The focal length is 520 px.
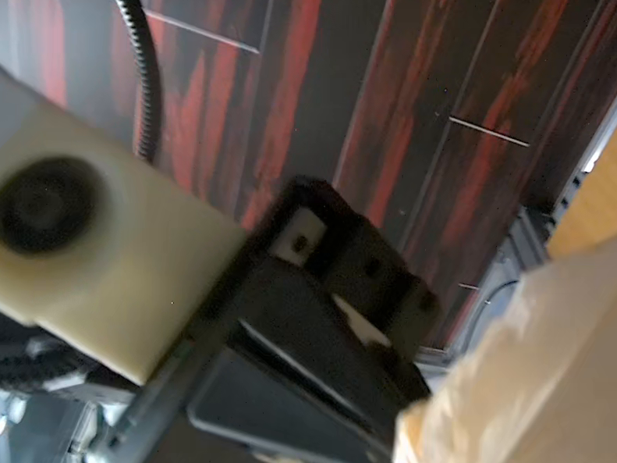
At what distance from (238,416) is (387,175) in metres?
0.567

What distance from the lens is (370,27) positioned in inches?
22.78

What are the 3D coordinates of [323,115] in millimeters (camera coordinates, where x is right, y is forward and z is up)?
(24, 638, 126)

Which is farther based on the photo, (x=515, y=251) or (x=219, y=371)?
(x=515, y=251)

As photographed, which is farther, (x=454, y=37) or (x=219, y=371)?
(x=454, y=37)

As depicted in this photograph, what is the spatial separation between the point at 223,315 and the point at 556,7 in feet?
1.834

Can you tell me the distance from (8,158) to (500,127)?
594mm

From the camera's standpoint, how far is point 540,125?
24.46 inches

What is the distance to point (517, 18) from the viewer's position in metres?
0.557

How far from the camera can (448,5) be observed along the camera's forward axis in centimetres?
55.9

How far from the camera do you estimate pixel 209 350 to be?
14.0 centimetres

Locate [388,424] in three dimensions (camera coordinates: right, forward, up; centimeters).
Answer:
(1.9, 11.8, -4.2)

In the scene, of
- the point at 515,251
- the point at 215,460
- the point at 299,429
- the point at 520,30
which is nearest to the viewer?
the point at 299,429

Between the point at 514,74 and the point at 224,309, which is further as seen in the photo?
the point at 514,74

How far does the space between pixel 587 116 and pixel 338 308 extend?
0.602 meters

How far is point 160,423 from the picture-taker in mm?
141

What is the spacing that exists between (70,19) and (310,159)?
0.883ft

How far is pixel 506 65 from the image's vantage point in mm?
586

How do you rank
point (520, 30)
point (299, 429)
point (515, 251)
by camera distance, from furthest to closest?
1. point (515, 251)
2. point (520, 30)
3. point (299, 429)

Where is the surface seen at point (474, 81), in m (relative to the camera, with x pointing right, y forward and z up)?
(0.198, 0.600, 0.165)

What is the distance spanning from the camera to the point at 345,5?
1.867 ft

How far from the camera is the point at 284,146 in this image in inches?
26.13

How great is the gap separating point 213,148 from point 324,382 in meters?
0.569
